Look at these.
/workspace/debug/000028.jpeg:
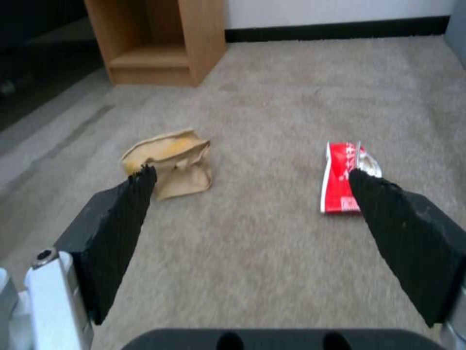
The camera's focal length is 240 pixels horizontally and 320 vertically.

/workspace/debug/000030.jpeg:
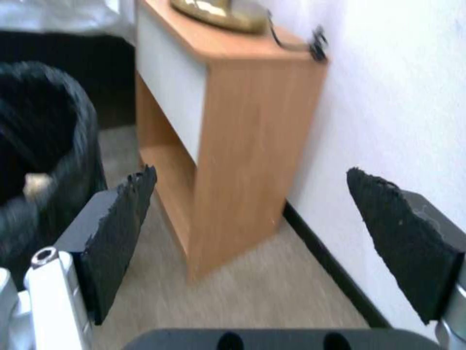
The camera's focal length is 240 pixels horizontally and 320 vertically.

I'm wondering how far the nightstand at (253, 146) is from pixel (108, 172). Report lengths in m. 0.524 m.
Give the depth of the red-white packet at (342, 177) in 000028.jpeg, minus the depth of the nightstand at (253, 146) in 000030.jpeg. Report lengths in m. -0.076 m.
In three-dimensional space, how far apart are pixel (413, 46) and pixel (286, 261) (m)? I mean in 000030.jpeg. 0.513 m.
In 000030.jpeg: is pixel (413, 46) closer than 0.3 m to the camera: No.
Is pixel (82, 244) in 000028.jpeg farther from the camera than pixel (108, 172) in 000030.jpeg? No.
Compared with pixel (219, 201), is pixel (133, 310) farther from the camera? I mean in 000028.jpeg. No.
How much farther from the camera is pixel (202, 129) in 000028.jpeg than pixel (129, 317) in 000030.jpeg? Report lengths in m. 0.124 m.
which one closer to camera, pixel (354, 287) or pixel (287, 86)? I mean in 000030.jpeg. Pixel (287, 86).
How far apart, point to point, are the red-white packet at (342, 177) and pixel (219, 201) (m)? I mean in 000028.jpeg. 0.241 m.
